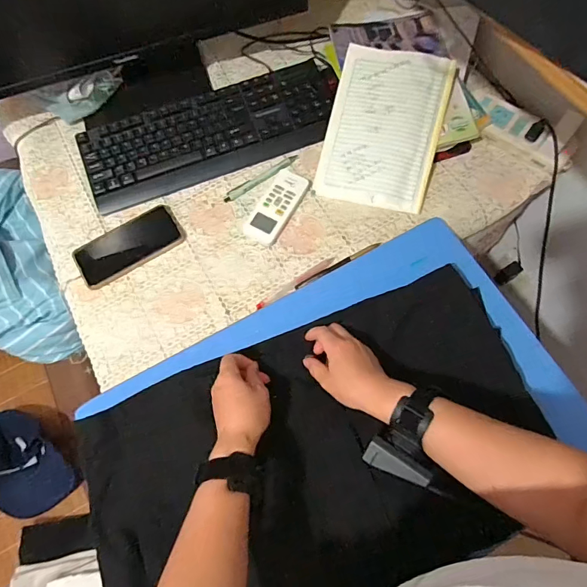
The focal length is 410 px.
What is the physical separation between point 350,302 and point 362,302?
0.018 m

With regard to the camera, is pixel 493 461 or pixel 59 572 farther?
pixel 59 572

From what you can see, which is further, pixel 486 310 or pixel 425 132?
pixel 425 132

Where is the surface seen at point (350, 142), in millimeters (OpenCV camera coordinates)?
(94, -248, 682)

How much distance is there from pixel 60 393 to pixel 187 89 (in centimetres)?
71.1

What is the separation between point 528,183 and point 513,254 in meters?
0.332

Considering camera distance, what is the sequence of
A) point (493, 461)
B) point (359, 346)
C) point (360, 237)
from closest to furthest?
point (493, 461)
point (359, 346)
point (360, 237)

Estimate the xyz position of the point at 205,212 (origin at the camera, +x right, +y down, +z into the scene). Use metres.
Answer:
(-0.145, -0.133, 0.683)

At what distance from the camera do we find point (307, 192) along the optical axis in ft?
2.248

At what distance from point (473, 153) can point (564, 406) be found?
424 mm

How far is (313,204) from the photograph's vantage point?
0.682 metres

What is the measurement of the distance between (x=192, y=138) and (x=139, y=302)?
0.953ft

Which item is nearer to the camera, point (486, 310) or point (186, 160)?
point (486, 310)

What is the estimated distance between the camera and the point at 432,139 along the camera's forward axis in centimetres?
66.9

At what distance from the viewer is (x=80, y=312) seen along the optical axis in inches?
24.99

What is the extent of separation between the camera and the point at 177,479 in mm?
503

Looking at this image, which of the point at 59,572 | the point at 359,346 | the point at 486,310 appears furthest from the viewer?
the point at 59,572

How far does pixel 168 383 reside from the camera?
53.3 cm

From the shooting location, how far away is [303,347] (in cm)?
54.6

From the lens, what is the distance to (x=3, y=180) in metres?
0.970

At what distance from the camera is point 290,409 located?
51.4 centimetres

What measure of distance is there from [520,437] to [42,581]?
852 millimetres

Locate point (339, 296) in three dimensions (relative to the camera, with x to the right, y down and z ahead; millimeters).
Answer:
(64, 4, 577)
